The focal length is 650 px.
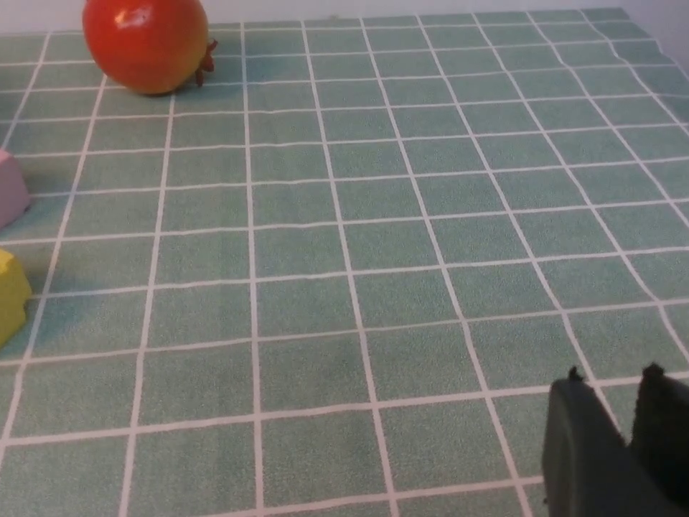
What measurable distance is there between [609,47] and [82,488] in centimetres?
49.2

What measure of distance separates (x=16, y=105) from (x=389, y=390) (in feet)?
1.057

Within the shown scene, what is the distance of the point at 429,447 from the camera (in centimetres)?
25.6

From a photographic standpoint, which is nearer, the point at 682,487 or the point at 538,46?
the point at 682,487

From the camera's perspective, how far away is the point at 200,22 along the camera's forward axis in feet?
1.376

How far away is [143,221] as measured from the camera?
35.0 centimetres

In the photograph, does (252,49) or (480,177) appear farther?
(252,49)

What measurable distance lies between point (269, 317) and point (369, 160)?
140mm

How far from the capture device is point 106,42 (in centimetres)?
39.8

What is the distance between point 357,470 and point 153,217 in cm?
18.3

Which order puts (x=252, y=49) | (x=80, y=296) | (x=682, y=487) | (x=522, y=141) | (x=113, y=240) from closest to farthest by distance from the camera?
(x=682, y=487) < (x=80, y=296) < (x=113, y=240) < (x=522, y=141) < (x=252, y=49)

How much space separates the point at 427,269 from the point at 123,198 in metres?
0.173

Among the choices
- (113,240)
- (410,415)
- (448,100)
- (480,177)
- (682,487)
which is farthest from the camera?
(448,100)

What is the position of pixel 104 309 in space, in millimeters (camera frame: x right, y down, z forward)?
(-112, 24, 303)

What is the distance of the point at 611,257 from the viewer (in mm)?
342

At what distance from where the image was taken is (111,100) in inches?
17.29

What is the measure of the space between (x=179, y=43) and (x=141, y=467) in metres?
0.269

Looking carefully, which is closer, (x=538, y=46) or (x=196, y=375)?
(x=196, y=375)

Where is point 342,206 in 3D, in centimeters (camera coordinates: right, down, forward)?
(-0.1, -2.9, 36.7)

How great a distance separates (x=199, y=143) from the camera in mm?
407

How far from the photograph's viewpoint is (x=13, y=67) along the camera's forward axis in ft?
1.530

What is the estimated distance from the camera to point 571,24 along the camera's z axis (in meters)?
0.555

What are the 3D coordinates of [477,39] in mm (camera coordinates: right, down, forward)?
(107, -177, 528)
